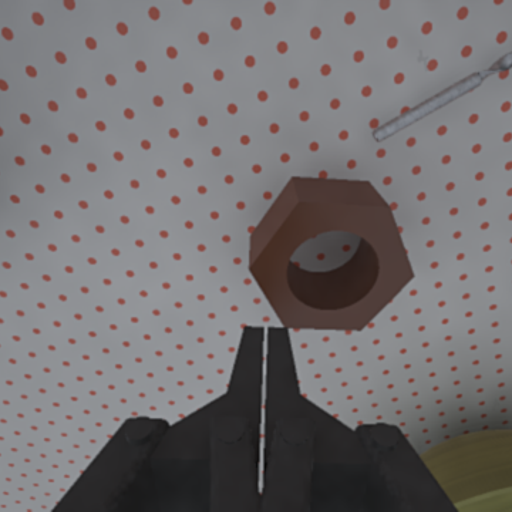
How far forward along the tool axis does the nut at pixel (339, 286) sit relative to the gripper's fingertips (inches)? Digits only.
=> 0.9
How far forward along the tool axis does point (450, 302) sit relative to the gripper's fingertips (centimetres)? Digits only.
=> 3.5
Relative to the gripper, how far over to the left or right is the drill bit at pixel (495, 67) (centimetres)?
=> 5.6 right
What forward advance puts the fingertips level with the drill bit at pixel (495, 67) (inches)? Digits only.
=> 1.2
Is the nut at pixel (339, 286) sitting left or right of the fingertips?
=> right
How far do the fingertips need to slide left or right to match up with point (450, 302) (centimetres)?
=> 6.3 right
